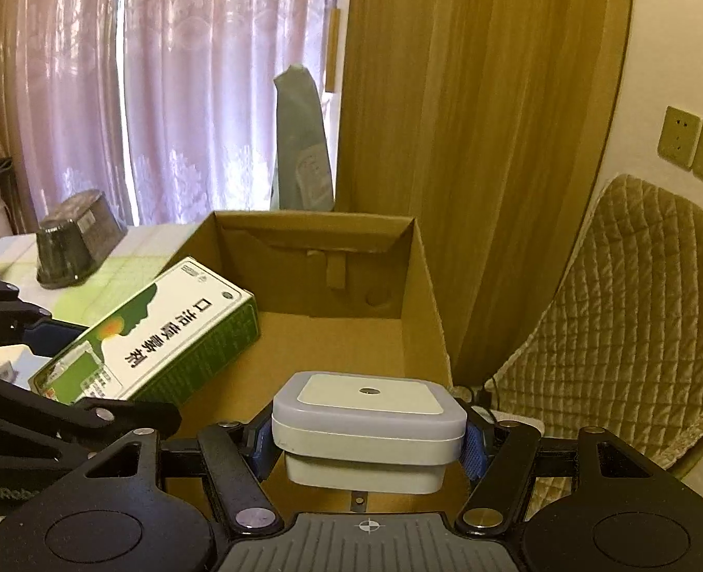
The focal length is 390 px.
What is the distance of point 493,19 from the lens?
0.474 m

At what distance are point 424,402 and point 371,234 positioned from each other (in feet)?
0.932

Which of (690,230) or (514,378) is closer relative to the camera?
(690,230)

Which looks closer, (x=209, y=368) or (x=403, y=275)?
(x=209, y=368)

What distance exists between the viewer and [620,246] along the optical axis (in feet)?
1.667

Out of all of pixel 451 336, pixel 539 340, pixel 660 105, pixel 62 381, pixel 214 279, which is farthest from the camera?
pixel 451 336

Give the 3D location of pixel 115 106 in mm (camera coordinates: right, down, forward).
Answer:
(-911, -704, 1179)

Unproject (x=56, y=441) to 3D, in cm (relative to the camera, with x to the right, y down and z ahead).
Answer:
(-8.3, 4.1, 7.8)

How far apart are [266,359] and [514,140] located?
533 millimetres

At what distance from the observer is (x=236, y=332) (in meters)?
0.176

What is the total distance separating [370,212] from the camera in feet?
2.167

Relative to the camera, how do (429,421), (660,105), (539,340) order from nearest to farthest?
(429,421), (660,105), (539,340)

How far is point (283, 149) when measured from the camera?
1.309 ft

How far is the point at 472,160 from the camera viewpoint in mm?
613

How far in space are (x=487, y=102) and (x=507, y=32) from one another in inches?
5.12

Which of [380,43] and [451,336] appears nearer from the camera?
[380,43]

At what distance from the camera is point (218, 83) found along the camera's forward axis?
1223 millimetres

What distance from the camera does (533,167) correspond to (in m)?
0.624

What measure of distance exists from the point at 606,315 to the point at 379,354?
1.327 feet

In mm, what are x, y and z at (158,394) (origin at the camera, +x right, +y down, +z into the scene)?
(-83, 45, 147)

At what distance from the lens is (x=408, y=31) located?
48.9 centimetres

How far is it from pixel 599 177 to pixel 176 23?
4.645 feet

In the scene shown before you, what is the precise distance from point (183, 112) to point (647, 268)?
1.489m
